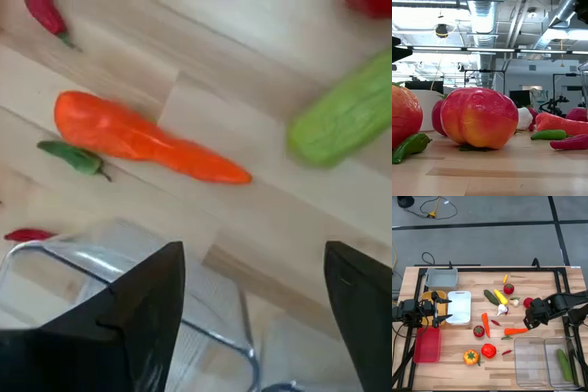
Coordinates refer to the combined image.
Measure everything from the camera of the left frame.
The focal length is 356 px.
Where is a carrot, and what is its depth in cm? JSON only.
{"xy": [146, 138], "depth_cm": 24.8}
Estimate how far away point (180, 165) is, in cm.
25.2
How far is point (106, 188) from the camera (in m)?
0.28
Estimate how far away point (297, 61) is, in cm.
24.5
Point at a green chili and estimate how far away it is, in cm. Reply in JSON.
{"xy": [71, 158], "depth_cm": 27.1}
